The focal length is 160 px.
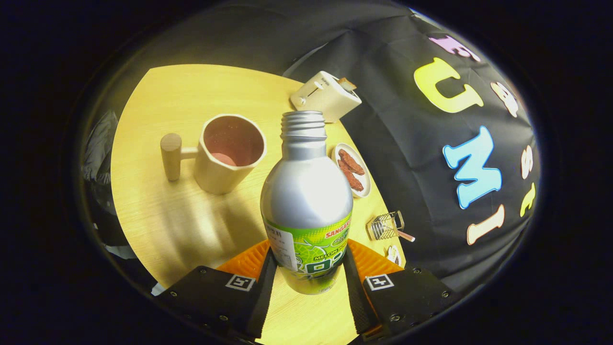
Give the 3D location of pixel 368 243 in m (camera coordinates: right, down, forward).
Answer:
(0.171, 0.216, 0.400)

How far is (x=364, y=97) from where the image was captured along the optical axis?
62.1 centimetres

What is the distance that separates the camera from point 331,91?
377mm

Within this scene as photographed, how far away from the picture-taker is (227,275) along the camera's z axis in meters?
0.067

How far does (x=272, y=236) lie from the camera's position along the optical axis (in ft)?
0.312

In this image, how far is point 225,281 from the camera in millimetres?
60

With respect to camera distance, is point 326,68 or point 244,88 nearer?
point 244,88

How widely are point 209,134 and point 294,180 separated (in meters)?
0.180

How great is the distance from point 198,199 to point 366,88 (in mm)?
802

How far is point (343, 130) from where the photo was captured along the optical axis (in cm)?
65.6

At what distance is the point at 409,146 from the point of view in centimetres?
55.1

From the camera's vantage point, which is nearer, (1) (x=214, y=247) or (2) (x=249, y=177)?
(1) (x=214, y=247)

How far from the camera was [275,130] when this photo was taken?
0.382 meters

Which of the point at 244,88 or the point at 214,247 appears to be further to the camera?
the point at 244,88

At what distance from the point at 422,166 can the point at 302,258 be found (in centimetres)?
65.2

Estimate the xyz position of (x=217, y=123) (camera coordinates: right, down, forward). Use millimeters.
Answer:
(-123, -84, 169)

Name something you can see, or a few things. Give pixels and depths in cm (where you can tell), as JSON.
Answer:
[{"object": "cream toaster", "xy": [325, 95], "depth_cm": 39.1}, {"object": "uncapped silver aluminium bottle", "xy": [306, 191], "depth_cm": 8.0}, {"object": "wooden cup", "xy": [229, 152], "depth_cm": 24.9}, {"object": "round pale wooden table", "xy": [158, 211]}]

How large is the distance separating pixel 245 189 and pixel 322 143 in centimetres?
21.3
